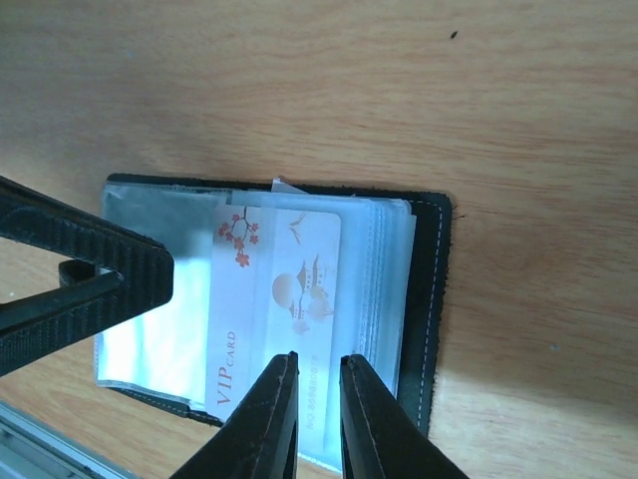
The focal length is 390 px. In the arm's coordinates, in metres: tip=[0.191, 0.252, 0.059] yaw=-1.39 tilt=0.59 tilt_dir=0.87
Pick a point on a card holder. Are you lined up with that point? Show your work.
Card holder: pixel (431, 207)
Spot straight below the gripper: (364, 337)
Offset right in the picture ≈ 0.020 m
Offset up in the picture ≈ 0.044 m
Picture right, in the arm's axes = (cos(yaw), sin(yaw)) = (cos(-1.39), sin(-1.39)) = (0.180, -0.984)
Picture up, in the arm's axes = (-sin(yaw), cos(yaw)) = (0.984, 0.180)
Move = offset right · picture right + offset up · picture up = 0.020 · (0.180, -0.984) + 0.044 · (0.984, 0.180) = (0.047, -0.012) m
Target = tip + move = (0.191, 0.252) + (0.047, -0.012) = (0.238, 0.240) m
Distance to move = √(0.047² + (-0.012)²) = 0.049 m
Lined up (within 0.02 m)? 0.049 ≥ 0.02, so no
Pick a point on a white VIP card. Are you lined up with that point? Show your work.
White VIP card: pixel (275, 256)
Spot straight below the gripper: (364, 337)
Offset right in the picture ≈ -0.034 m
Offset up in the picture ≈ 0.027 m
Picture right, in the arm's axes = (cos(yaw), sin(yaw)) = (cos(-1.39), sin(-1.39)) = (0.180, -0.984)
Picture up, in the arm's axes = (-sin(yaw), cos(yaw)) = (0.984, 0.180)
Move = offset right · picture right + offset up · picture up = -0.034 · (0.180, -0.984) + 0.027 · (0.984, 0.180) = (0.020, 0.038) m
Target = tip + move = (0.191, 0.252) + (0.020, 0.038) = (0.211, 0.290) m
Distance to move = √(0.020² + 0.038²) = 0.043 m
Lined up (within 0.02 m)? 0.043 ≥ 0.02, so no
